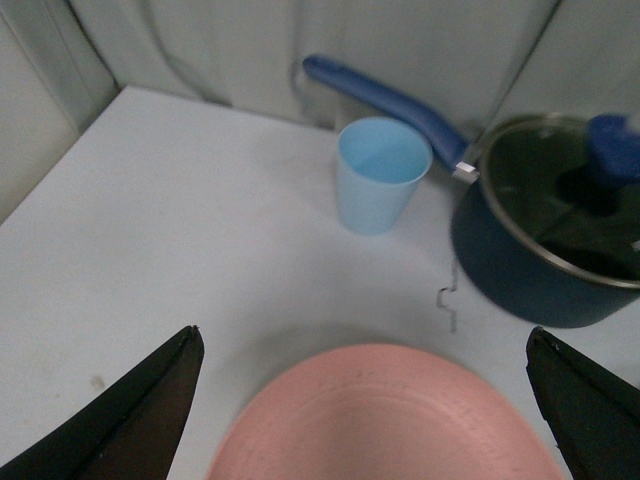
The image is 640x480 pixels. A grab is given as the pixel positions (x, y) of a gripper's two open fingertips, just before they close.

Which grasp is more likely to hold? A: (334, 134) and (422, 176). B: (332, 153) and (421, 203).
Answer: B

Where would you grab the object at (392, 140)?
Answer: [[326, 162], [429, 188]]

